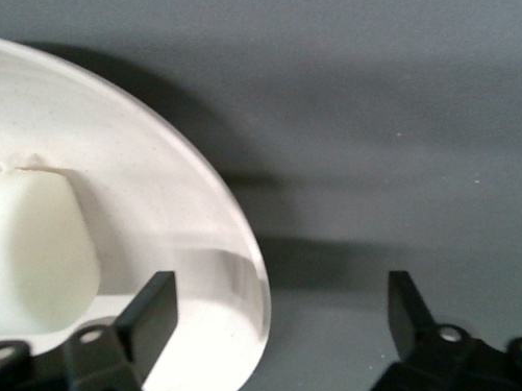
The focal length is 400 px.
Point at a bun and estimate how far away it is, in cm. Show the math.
Location: (28, 249)
Edges: (32, 171), (32, 334)
Apparent size = 334 - 171 = 163 px
Actual size ~ 5.7 cm
Depth = focal length * actual size / apparent size = 400 * 5.7 / 163 = 14.0 cm
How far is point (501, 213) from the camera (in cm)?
16.1
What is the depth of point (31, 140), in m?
0.149
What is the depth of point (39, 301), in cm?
14.0
